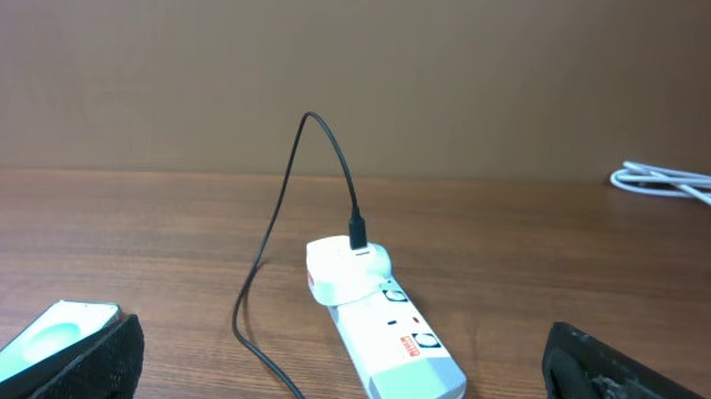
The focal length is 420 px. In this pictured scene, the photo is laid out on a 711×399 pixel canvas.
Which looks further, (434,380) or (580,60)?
(580,60)

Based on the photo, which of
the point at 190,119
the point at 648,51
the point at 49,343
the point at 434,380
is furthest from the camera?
the point at 190,119

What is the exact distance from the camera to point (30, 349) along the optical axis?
324 mm

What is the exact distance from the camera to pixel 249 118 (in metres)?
0.625

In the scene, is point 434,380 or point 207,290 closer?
point 434,380

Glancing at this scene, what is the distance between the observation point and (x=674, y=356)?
0.333 m

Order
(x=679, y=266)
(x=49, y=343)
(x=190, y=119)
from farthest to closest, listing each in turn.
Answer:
(x=190, y=119) > (x=679, y=266) > (x=49, y=343)

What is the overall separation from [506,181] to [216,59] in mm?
462

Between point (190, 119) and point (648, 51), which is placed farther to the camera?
point (190, 119)

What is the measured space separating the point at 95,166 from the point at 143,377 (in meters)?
0.506

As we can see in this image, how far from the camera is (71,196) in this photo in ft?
1.943

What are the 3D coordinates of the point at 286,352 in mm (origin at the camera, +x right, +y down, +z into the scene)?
(-55, 123, 336)

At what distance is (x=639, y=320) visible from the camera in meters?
0.368

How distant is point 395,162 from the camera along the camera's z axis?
0.639m

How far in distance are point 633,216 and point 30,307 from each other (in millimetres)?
680

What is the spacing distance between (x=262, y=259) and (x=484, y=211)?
0.291m

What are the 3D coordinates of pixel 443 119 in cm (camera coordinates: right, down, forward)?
(12.6, -11.5, 60.2)

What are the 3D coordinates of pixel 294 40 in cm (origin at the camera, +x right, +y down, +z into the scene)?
(-8.4, -22.0, 56.6)

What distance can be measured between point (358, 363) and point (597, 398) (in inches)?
9.76

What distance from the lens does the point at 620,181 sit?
611 millimetres

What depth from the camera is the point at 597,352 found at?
3.11 inches

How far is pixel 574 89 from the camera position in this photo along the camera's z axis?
56.7 cm

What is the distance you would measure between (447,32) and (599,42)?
0.642 feet
